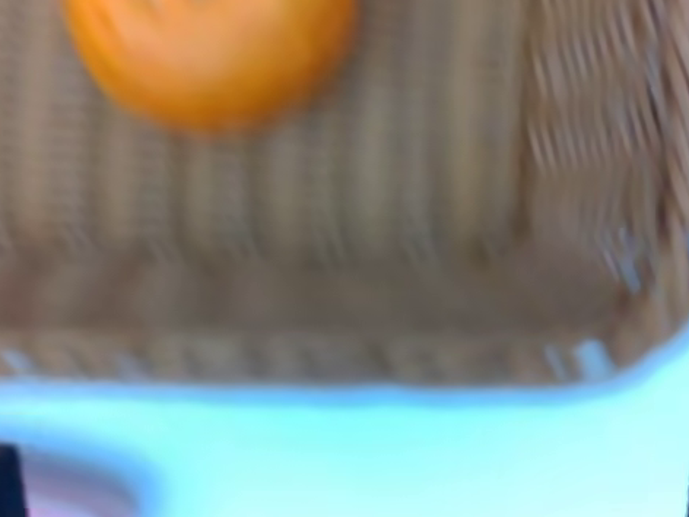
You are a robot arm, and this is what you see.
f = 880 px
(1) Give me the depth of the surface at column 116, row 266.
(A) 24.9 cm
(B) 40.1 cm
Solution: (A) 24.9 cm
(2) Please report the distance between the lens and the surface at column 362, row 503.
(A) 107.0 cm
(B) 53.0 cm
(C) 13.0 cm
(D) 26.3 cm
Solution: (D) 26.3 cm
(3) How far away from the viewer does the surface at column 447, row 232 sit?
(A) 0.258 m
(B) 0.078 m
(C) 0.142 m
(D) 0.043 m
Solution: (A) 0.258 m
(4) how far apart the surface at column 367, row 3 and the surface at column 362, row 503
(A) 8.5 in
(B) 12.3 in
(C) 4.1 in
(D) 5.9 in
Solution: (D) 5.9 in
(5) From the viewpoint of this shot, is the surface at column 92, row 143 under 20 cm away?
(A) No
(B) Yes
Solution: (A) No
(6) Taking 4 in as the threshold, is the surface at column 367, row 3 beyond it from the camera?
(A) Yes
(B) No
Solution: (A) Yes
